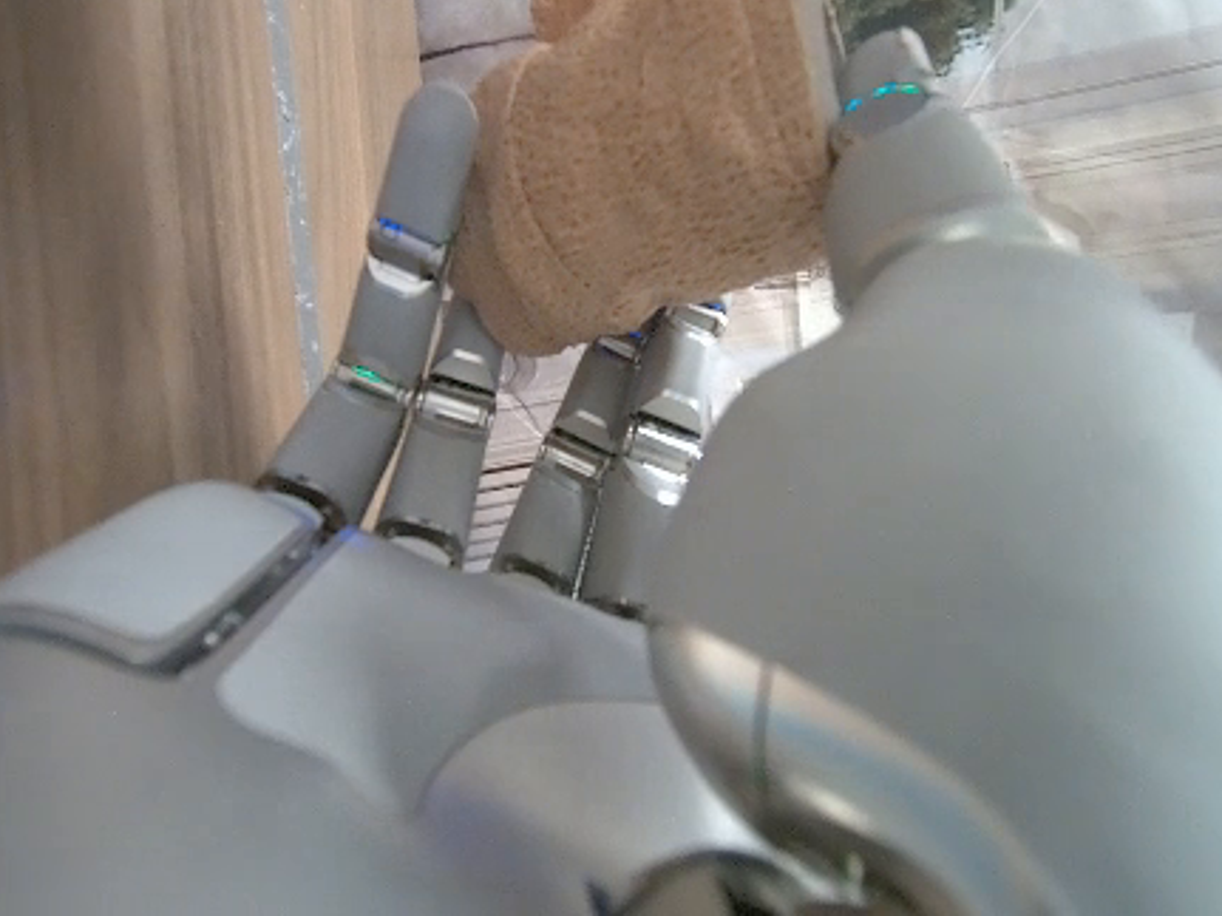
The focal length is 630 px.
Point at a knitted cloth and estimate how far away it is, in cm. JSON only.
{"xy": [647, 188], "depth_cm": 10.2}
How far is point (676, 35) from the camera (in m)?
0.096
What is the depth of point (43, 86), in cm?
12.4
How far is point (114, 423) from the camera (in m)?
0.136
